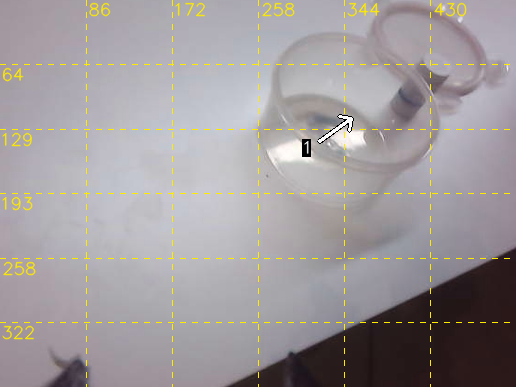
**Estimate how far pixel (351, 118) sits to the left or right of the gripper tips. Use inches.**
Right 5.6 inches.

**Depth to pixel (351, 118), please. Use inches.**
18.2 inches.

